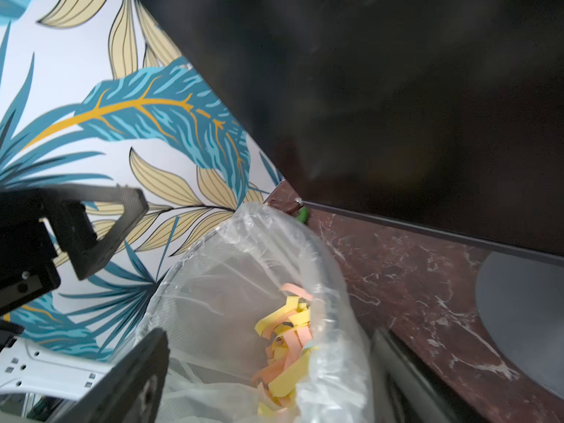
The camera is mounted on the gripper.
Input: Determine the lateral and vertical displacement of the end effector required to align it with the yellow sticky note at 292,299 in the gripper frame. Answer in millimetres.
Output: Right by 37 millimetres; down by 232 millimetres
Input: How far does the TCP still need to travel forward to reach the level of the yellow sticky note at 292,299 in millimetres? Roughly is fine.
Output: 232 millimetres
